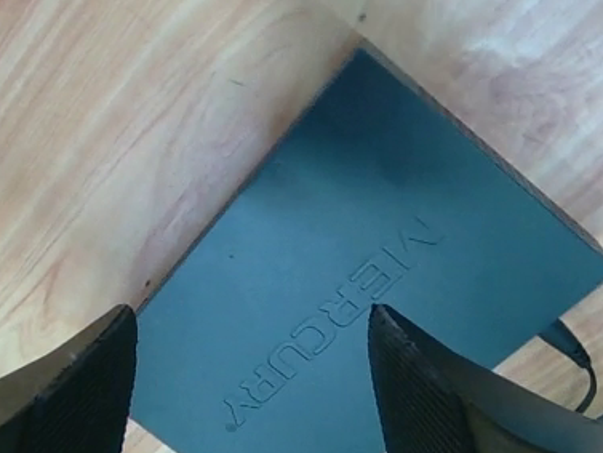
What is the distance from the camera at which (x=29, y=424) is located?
78mm

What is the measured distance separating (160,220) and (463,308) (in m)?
0.110

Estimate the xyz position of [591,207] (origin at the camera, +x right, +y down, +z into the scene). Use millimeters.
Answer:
(92, -6, 203)

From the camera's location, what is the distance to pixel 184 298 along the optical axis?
20.8 cm

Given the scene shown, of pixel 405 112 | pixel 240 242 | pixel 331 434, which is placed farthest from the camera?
pixel 331 434

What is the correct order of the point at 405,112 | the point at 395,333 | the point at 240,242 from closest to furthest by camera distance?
the point at 395,333
the point at 405,112
the point at 240,242

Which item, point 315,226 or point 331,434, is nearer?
point 315,226

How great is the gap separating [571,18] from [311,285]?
0.359ft

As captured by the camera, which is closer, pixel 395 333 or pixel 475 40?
pixel 395 333

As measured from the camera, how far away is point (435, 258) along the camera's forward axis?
190mm

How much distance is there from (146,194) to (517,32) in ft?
0.435

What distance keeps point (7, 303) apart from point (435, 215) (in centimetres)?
17.9

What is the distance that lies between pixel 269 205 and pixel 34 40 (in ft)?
0.329

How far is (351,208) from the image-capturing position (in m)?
0.187

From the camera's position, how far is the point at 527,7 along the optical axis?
0.183 m

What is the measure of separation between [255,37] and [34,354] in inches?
6.49

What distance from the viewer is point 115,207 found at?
0.743 ft

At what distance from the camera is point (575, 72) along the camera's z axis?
0.188 m

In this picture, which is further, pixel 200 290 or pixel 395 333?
pixel 200 290

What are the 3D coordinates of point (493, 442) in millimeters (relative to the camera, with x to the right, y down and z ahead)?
(23, 26, 75)

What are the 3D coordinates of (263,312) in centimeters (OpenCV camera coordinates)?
(-1.3, 2.9, 20.6)

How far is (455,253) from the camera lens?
0.189 m

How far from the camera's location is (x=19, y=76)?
211mm
